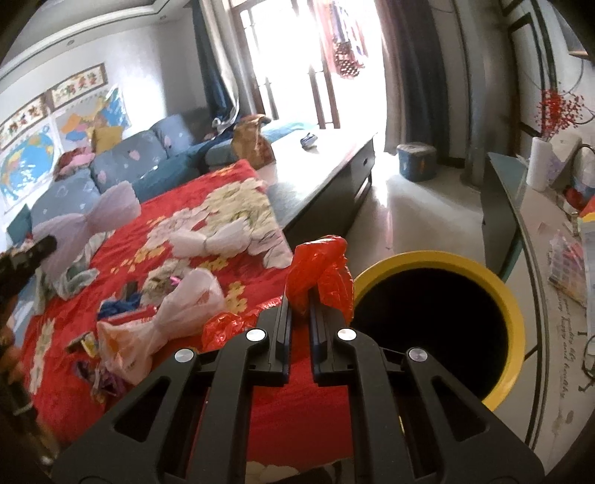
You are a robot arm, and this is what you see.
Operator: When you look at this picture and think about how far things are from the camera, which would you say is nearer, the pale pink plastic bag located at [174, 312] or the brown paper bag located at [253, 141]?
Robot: the pale pink plastic bag
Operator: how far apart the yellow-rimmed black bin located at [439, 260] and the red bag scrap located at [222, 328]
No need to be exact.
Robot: 32 centimeters
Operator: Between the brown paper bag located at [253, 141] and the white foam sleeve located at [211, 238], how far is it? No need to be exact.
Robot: 87 centimeters
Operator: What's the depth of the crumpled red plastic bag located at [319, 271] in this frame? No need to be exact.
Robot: 10 centimeters
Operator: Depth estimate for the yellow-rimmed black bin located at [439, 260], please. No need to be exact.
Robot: 31 centimeters
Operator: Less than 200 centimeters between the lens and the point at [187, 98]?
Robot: no
